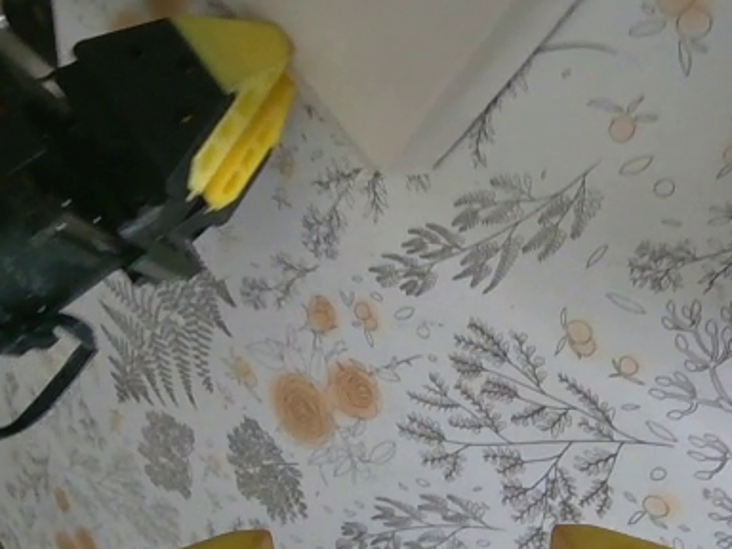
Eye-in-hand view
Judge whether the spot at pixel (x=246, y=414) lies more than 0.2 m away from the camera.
yes
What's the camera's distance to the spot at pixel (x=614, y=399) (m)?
about 0.261 m
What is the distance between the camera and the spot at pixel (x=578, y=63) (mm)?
about 234 mm
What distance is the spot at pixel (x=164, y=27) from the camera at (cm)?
about 24.9 cm
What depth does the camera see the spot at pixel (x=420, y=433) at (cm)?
about 32.7 cm
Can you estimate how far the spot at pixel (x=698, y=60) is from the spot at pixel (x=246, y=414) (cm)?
about 28.6 cm
